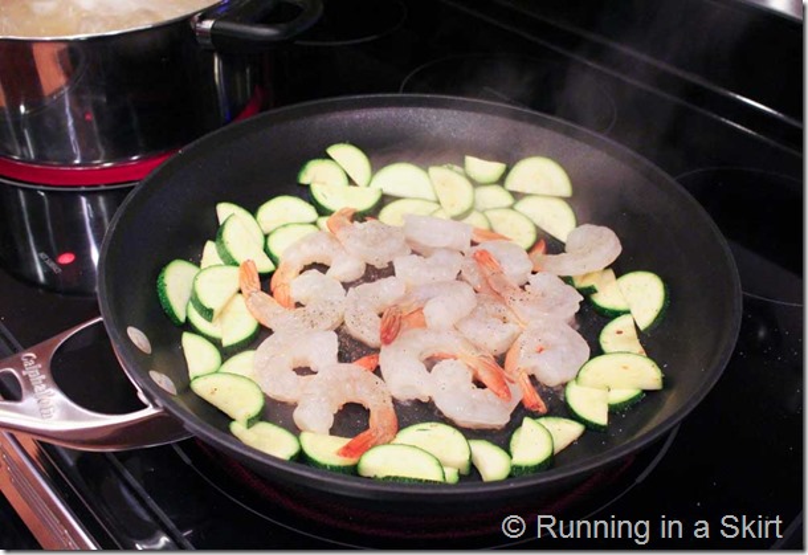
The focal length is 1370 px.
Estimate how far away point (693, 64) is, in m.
0.811
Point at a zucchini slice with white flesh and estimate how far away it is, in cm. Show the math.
Location: (400, 464)
Opposite edges: (359, 460), (443, 468)
Apparent span = √((443 - 359)² + (468 - 460)²) = 84 px
Actual span ≈ 3.6 cm
Depth = focal length × actual span / apparent span = 1370 × 3.6 / 84 = 58.7 cm
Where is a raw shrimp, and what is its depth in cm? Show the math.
Location: (435, 346)
Opposite edges: (379, 360), (502, 368)
Apparent span = √((502 - 379)² + (368 - 360)²) = 123 px
Actual span ≈ 5.7 cm
Depth = focal length × actual span / apparent span = 1370 × 5.7 / 123 = 63.5 cm
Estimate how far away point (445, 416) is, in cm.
62.4
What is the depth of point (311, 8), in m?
0.707
